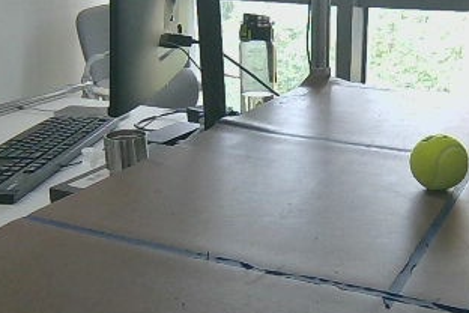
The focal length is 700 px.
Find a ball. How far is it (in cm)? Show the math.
Location: (438, 158)
Edge pixels: (409, 161), (468, 161)
Apparent size = 468 - 409 = 59 px
True size ≈ 6.7 cm
Distance from the camera = focal length * true size / apparent size = 700 * 6.7 / 59 = 79.5 cm
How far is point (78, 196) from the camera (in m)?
0.80
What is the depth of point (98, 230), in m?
0.71
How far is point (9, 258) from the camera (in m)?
0.65
